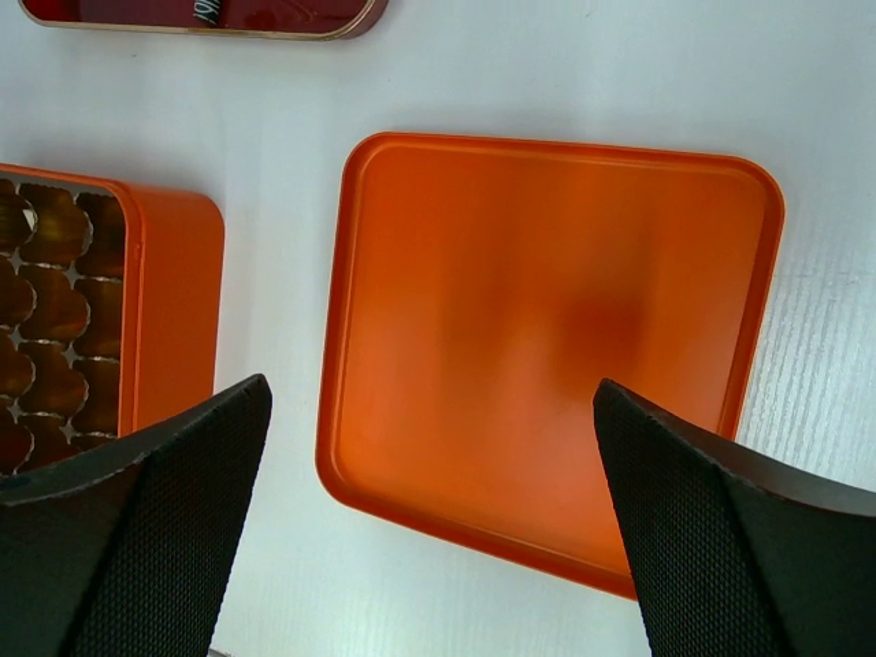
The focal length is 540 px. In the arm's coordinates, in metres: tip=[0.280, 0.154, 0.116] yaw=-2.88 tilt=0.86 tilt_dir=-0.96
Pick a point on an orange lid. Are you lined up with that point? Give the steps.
Orange lid: pixel (512, 274)
Spot straight below the gripper: (517, 351)
Offset right in the picture ≈ -0.002 m
Offset up in the picture ≈ 0.035 m
Picture right, in the arm's axes = (cos(yaw), sin(yaw)) = (cos(-2.88), sin(-2.88)) = (-0.966, -0.259)
Picture up, in the arm's axes = (-sin(yaw), cos(yaw)) = (0.259, -0.966)
Move = offset right × picture right + offset up × picture up = -0.002 × (-0.966, -0.259) + 0.035 × (0.259, -0.966) = (0.011, -0.033) m
New position = tip + move = (0.280, 0.154) + (0.011, -0.033) = (0.291, 0.121) m
Length of the move = √(0.011² + (-0.033)²) = 0.035 m
Lined up (within 0.02 m)? 0.035 ≥ 0.02, so no
